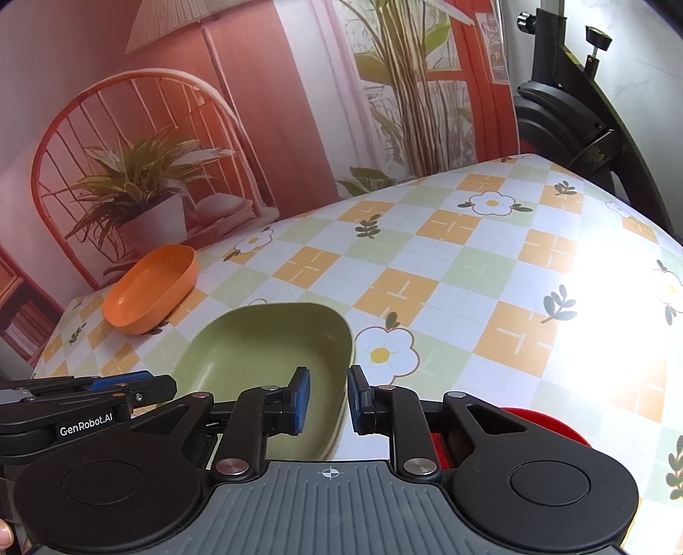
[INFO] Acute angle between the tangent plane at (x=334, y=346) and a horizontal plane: 45 deg
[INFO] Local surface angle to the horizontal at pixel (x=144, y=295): 9 deg
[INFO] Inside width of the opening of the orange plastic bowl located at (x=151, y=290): 15 centimetres
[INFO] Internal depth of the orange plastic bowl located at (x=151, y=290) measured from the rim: 3 centimetres
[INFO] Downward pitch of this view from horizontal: 39 deg
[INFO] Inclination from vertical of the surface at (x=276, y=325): 33 deg
